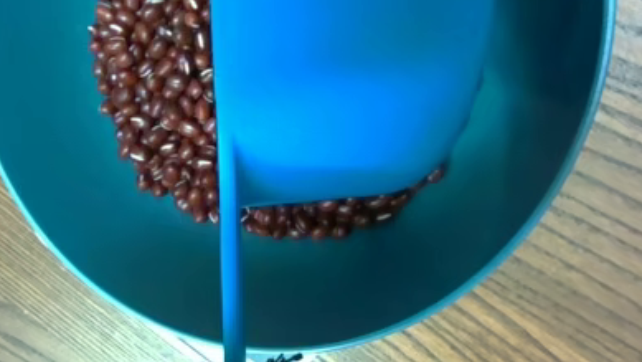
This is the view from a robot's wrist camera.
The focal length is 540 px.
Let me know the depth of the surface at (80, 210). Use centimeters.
16.8
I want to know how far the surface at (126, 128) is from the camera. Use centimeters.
18.8
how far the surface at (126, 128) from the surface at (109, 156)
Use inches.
0.5
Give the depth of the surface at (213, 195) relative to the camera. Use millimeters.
191
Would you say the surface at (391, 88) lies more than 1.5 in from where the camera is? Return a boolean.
true
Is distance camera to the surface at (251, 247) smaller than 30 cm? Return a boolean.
true
